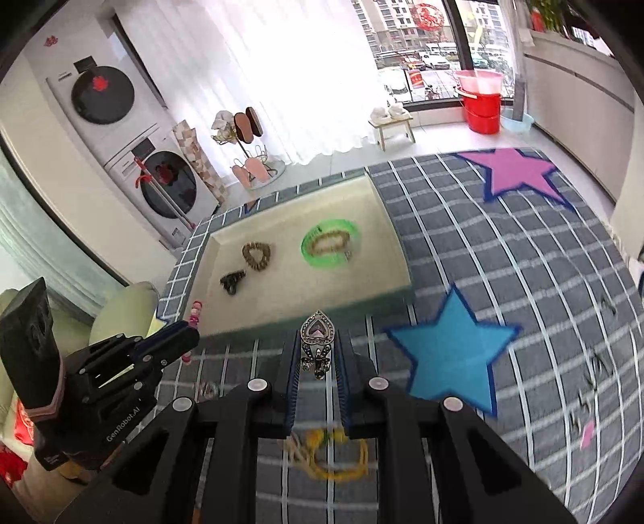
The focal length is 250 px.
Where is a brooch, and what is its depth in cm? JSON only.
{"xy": [318, 343], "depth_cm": 12.5}
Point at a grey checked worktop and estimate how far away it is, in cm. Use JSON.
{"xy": [503, 262], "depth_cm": 20.8}
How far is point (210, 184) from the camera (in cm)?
174.7
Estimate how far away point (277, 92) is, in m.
1.356
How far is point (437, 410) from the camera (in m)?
0.062
